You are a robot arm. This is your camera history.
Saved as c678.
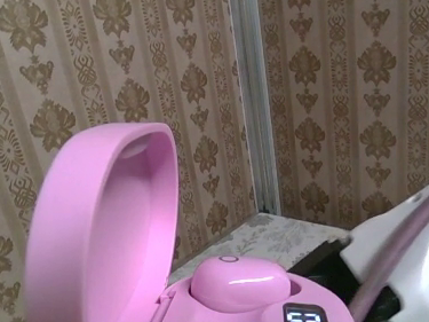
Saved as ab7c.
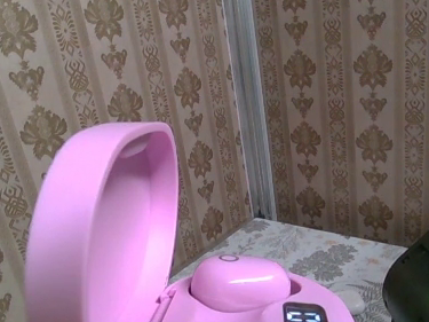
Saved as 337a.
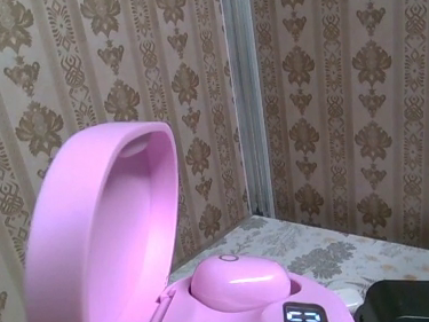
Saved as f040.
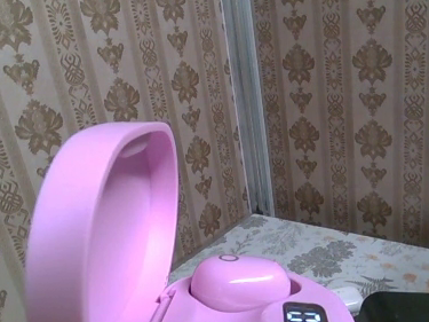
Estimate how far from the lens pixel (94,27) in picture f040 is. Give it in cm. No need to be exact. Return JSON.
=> {"estimate_cm": 67}
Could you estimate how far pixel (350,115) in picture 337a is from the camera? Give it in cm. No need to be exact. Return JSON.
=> {"estimate_cm": 79}
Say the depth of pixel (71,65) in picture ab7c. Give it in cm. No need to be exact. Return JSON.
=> {"estimate_cm": 65}
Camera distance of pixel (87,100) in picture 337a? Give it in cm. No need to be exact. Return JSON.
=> {"estimate_cm": 67}
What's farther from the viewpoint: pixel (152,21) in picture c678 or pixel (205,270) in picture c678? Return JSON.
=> {"estimate": "pixel (152,21) in picture c678"}
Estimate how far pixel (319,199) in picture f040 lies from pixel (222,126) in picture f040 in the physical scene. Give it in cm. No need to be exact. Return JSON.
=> {"estimate_cm": 25}
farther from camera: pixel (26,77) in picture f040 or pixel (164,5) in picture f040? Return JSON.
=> {"estimate": "pixel (164,5) in picture f040"}
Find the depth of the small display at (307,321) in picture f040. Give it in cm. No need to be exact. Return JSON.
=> {"estimate_cm": 8}
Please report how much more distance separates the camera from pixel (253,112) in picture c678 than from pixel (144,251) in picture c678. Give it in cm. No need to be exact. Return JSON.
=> {"estimate_cm": 84}
